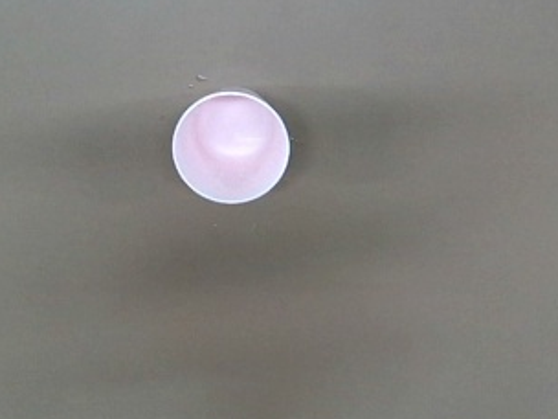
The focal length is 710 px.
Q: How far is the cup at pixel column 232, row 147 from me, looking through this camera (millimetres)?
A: 537
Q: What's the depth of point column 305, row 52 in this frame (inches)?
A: 20.8
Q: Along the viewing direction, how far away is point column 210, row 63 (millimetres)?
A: 530
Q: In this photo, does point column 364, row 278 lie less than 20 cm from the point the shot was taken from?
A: No.
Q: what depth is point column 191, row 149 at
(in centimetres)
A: 50.5
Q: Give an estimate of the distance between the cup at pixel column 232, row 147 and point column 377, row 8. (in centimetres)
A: 15.0
